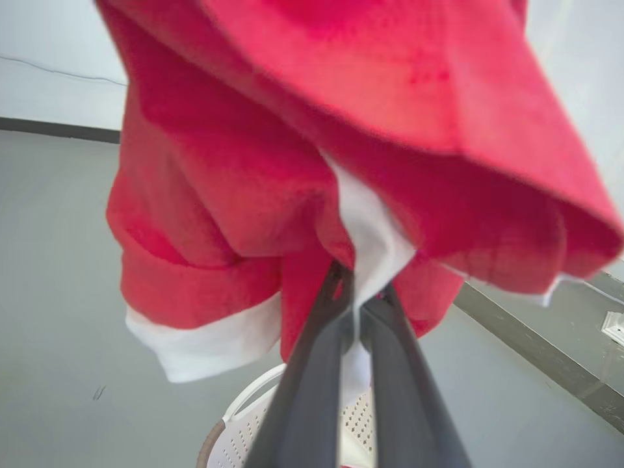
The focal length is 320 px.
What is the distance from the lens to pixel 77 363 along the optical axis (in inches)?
21.45

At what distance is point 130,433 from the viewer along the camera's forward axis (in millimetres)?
476

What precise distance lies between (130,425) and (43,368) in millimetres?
181

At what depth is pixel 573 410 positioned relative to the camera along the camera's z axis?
52.2 centimetres

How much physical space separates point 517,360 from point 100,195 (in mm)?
1028

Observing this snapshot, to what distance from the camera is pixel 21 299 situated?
60.7 centimetres

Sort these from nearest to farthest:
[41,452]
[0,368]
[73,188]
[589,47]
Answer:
[41,452], [0,368], [589,47], [73,188]

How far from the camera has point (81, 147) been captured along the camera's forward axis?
985 mm

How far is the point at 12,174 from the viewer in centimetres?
86.2

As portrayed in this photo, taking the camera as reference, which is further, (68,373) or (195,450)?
(68,373)

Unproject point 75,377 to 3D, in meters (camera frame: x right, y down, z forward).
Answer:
(-0.376, 0.228, 0.528)

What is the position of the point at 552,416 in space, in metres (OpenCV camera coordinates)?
(0.426, 0.326, 0.514)

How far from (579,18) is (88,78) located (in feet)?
4.010

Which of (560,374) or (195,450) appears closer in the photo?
(195,450)

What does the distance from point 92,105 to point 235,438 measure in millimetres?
984

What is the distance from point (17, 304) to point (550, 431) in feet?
3.168

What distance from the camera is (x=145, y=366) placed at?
0.552 meters

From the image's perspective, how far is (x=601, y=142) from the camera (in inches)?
25.95

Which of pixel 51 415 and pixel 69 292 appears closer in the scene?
pixel 51 415

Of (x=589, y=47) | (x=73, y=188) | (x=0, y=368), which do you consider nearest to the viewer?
(x=0, y=368)

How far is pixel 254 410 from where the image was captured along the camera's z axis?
0.408 metres

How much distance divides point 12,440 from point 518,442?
2.482 feet

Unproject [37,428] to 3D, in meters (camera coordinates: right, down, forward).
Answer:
(-0.391, 0.277, 0.468)
